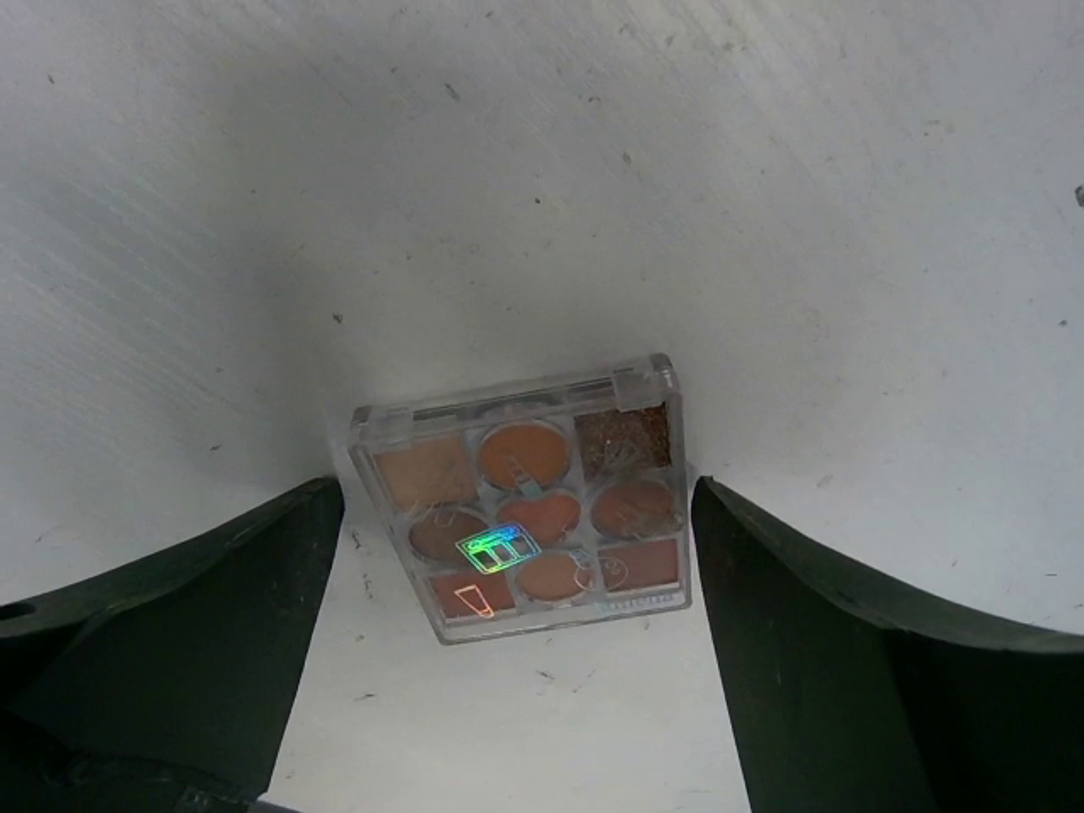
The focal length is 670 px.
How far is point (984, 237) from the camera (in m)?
0.12
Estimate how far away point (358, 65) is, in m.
0.10
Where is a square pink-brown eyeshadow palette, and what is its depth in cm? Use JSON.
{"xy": [525, 503], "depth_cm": 14.9}
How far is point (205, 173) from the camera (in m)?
0.10
